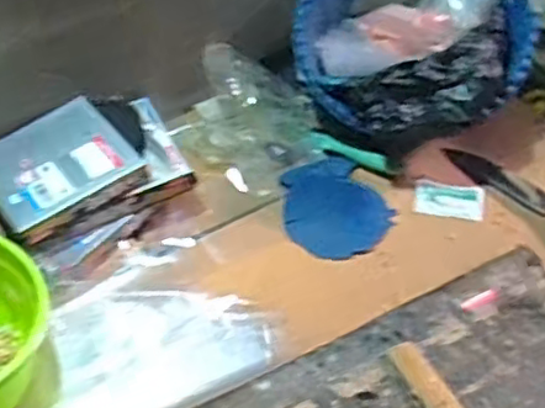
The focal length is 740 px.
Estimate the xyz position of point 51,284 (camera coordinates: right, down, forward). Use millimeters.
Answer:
(-212, 77, 693)

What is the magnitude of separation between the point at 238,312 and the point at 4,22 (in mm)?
340

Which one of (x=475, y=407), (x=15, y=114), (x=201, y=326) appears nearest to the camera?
(x=475, y=407)

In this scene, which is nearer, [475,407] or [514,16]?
[475,407]

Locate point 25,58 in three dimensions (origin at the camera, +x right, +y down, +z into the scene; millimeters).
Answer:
(-238, -139, 708)

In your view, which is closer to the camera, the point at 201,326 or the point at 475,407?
the point at 475,407

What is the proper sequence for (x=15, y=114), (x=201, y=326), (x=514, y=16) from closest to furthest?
(x=201, y=326) < (x=15, y=114) < (x=514, y=16)

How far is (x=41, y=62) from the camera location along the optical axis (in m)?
0.722

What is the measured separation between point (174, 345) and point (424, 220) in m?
0.289

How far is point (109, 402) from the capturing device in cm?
59.1

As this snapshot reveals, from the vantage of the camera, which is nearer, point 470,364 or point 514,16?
point 470,364

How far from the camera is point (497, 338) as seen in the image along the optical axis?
622mm

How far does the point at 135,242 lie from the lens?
744mm

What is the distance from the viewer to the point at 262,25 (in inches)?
33.37

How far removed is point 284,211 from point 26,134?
275 millimetres

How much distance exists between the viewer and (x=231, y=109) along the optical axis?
849 millimetres

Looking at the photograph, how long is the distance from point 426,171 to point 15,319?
1.467 ft

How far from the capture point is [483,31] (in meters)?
0.782

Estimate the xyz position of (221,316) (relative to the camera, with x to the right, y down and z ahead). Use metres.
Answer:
(-0.046, 0.100, 0.654)

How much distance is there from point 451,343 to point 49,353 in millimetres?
343

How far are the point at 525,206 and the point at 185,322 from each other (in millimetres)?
363

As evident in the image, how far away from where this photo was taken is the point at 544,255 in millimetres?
736

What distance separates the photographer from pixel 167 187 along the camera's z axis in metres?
0.754
